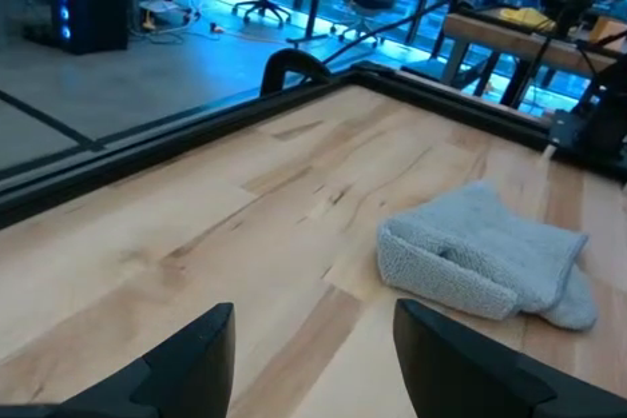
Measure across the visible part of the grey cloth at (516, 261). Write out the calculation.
True size: about 16.4 cm
Endpoints: (391, 217), (588, 287)
Apparent size = sqrt((588 - 391)^2 + (287 - 217)^2) = 209 px
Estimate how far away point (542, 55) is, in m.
1.528
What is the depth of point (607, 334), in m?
0.316
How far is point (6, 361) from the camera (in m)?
0.215
